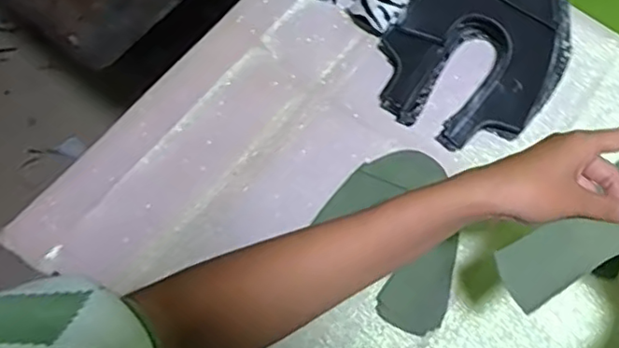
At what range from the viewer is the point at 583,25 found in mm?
704

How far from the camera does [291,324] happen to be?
42.9 centimetres

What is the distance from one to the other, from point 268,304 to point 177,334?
0.184 feet

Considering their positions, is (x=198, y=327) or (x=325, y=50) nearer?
(x=198, y=327)

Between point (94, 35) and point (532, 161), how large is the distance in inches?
24.55

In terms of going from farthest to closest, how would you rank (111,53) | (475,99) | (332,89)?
(111,53), (332,89), (475,99)

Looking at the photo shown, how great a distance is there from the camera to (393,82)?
2.361ft

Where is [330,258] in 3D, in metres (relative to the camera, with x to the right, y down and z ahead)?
(0.016, 0.052, 0.408)

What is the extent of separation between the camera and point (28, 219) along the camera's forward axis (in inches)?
30.13

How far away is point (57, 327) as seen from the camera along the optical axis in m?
0.347

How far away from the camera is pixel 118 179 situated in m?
0.760

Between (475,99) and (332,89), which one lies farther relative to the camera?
(332,89)

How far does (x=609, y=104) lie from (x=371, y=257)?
0.442m

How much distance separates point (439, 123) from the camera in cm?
72.3

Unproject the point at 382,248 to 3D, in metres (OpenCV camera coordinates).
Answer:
(0.049, 0.047, 0.409)

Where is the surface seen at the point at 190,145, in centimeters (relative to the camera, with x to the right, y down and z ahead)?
(-12.9, -3.8, 76.1)

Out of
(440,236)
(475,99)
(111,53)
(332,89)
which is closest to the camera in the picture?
(440,236)

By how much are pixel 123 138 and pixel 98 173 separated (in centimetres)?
4.5

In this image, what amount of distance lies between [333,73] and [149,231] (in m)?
0.268

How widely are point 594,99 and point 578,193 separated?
13.65 inches

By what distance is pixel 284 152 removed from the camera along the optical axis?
0.748 m

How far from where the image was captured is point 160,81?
78.2 cm

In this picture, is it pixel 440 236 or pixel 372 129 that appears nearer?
pixel 440 236
